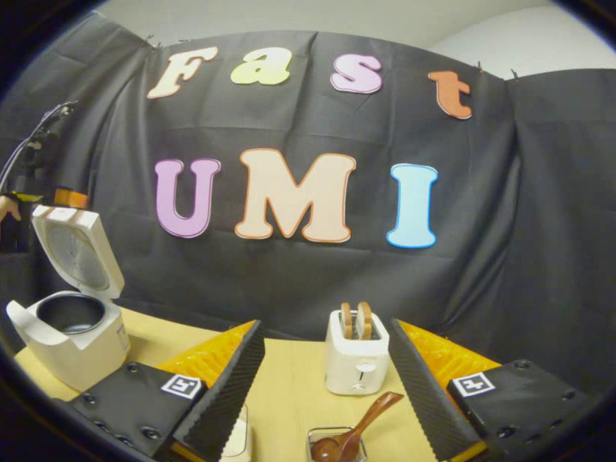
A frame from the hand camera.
the depth at the tabletop seen at (291, 403)? Answer in inches. A rough figure will do. Answer in JSON.
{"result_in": 15}
How much distance lies between the white toaster seen at (357, 360) and the surface at (440, 80), point to point? Answer in inches. A rough figure will do. Answer in JSON.
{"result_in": 47}
is the surface at (440, 80) closer than 60 inches to the camera
Answer in JSON.
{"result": true}
